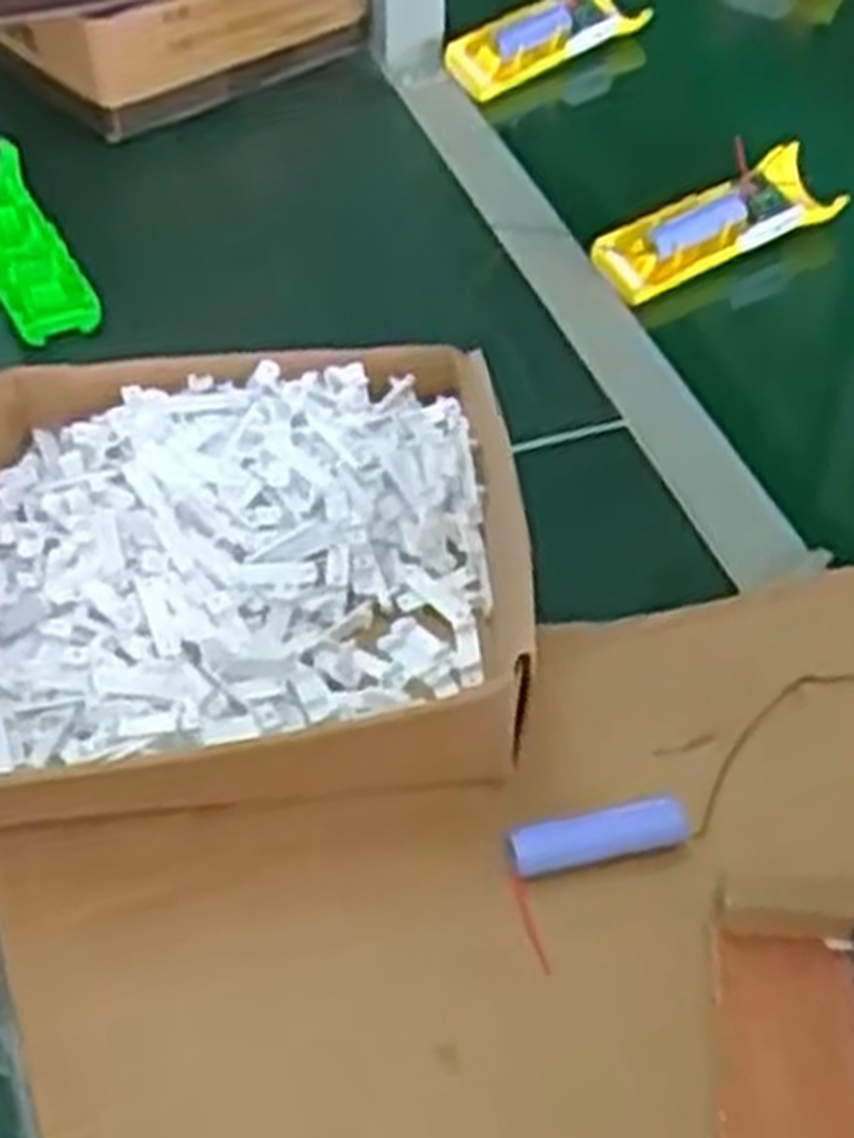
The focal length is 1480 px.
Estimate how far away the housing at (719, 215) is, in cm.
84.4
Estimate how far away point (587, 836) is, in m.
0.543
